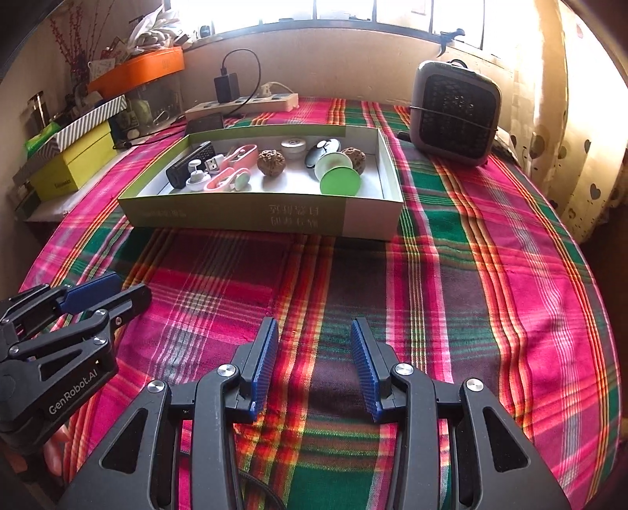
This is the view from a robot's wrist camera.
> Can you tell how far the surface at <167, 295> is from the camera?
about 144 mm
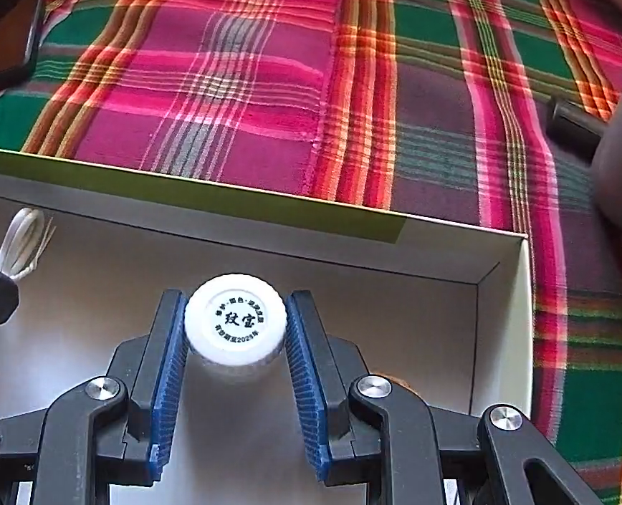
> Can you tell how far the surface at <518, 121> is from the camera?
about 186 mm
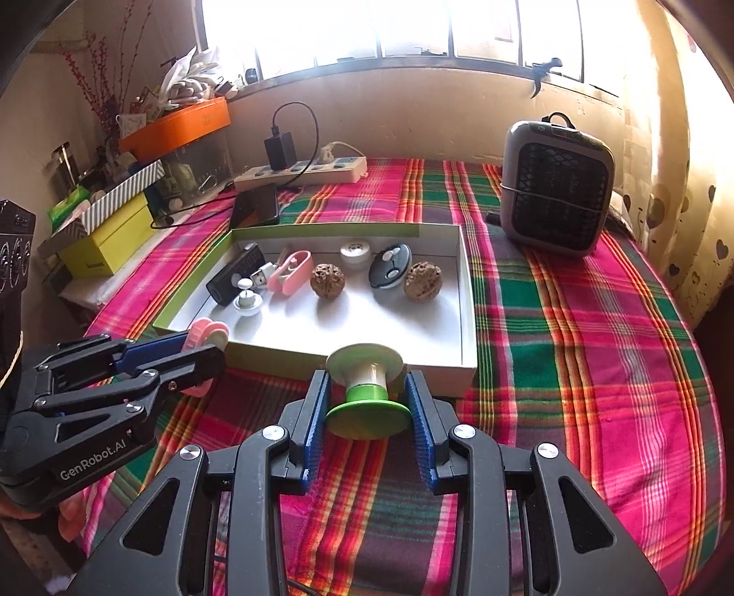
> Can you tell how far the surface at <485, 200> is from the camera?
about 349 mm
